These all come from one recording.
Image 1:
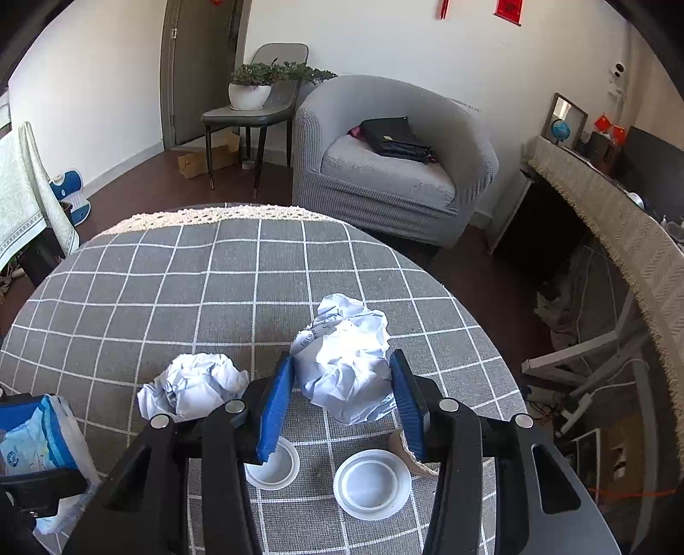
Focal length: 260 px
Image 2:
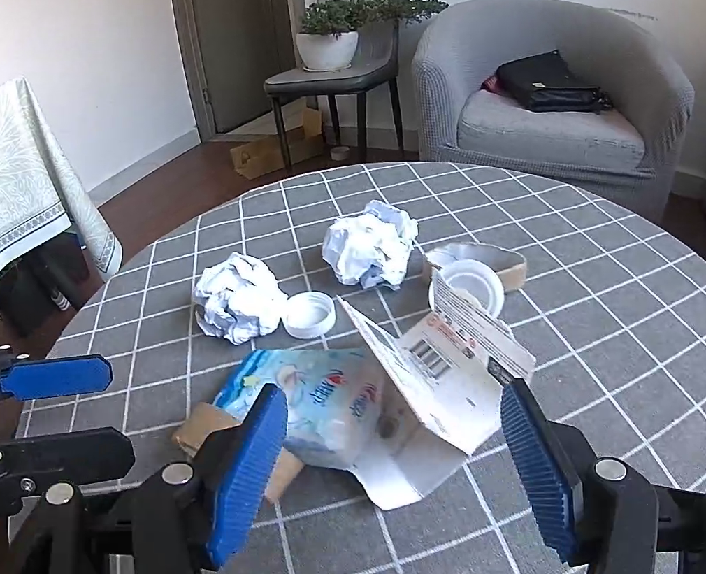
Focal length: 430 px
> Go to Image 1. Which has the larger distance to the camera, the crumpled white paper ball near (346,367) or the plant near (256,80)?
plant
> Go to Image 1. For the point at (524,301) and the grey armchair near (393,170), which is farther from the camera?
point at (524,301)
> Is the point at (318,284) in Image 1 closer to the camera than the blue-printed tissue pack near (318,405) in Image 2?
No.
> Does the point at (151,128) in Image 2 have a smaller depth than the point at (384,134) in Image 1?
No.
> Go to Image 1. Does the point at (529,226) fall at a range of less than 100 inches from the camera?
Yes.
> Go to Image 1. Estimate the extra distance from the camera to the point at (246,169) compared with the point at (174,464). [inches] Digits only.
55.4
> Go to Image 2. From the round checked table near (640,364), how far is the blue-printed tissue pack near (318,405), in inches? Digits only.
6.6
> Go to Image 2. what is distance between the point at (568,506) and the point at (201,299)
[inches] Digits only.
8.4
